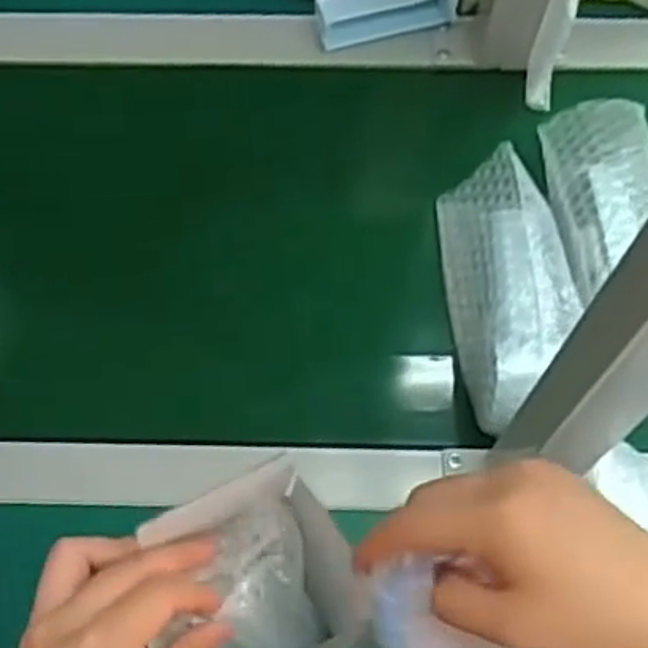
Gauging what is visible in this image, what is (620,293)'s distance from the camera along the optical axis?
1.309 feet

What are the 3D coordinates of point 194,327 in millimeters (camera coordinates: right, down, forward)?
(-119, 5, 836)

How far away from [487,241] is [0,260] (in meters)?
0.400

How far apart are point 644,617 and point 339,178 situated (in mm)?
633

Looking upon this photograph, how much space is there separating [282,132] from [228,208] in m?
0.082

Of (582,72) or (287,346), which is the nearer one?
(582,72)

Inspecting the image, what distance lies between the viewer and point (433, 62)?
736 mm

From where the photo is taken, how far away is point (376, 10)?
726 millimetres

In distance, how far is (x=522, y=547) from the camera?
0.314 meters

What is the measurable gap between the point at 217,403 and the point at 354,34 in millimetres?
328

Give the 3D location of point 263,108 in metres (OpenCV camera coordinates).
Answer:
(-0.055, -0.182, 0.839)

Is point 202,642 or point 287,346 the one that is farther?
point 287,346

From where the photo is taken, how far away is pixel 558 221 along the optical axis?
25.09 inches

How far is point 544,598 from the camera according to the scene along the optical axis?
30.9 cm

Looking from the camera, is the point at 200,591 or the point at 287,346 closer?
the point at 200,591

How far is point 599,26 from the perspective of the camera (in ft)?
2.393

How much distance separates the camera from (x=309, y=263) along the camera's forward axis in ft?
2.881

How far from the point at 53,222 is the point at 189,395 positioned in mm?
191

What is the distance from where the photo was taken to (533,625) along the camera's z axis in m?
0.310

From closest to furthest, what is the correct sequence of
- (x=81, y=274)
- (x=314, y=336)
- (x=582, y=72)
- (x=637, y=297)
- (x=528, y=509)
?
(x=528, y=509), (x=637, y=297), (x=582, y=72), (x=81, y=274), (x=314, y=336)

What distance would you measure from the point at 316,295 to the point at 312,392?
9.2cm

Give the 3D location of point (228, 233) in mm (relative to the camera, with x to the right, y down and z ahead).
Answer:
(-87, -77, 843)

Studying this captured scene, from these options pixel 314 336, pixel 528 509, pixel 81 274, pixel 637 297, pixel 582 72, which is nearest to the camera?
pixel 528 509
